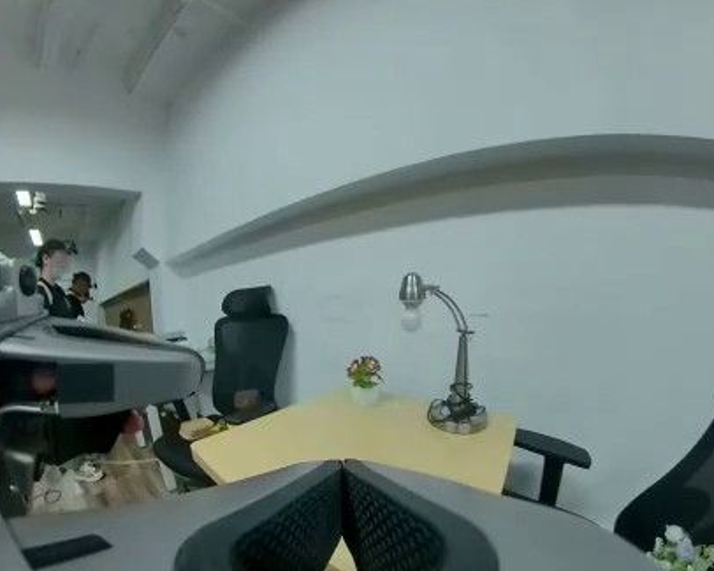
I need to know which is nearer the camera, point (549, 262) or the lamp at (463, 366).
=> The lamp at (463, 366)
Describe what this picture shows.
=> A wide-angle view from a gripper shows a pale yellow table with a silver desk lamp and a small potted flower, with black office chairs around it and people in the background on the left.
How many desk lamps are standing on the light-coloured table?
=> There is one desk lamp on the table.
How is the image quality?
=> Slightly soft, with wide-angle distortion
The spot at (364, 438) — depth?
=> Roughly 22 inches
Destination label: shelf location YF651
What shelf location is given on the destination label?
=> The shelf location is YF651.
